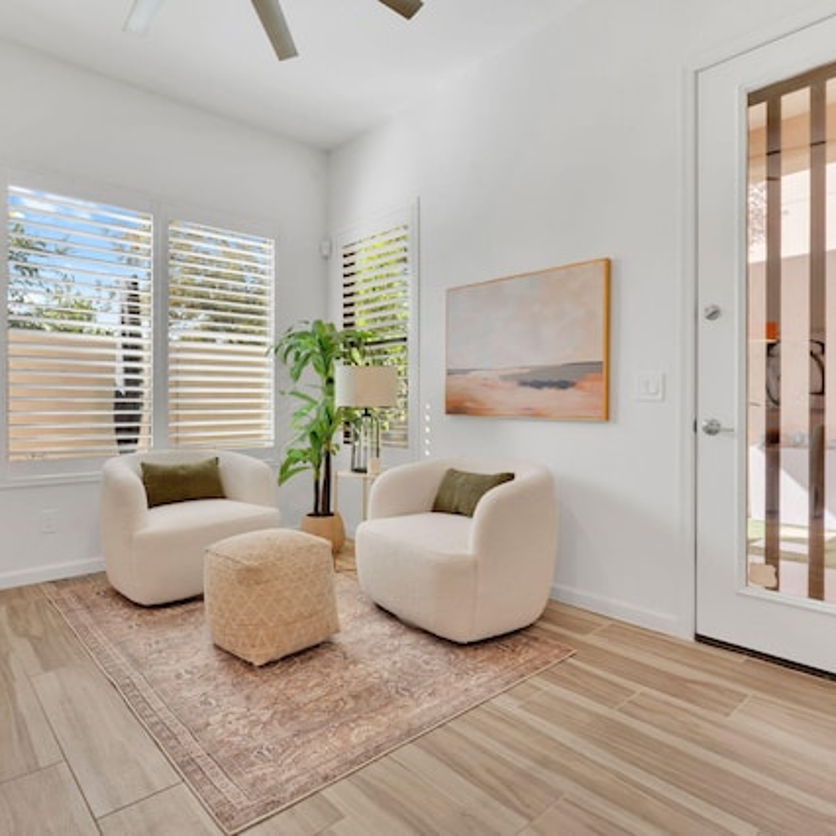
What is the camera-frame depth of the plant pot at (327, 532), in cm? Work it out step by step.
Opposite edges: (302, 530), (345, 530)
Real span across the line of sight ≈ 29.2 cm
Span in the image = 345 − 302 = 43 px
Focal length ≈ 590 px
Depth = focal length × real span ÷ span in the image = 590 × 29.2 ÷ 43 = 400.7 cm
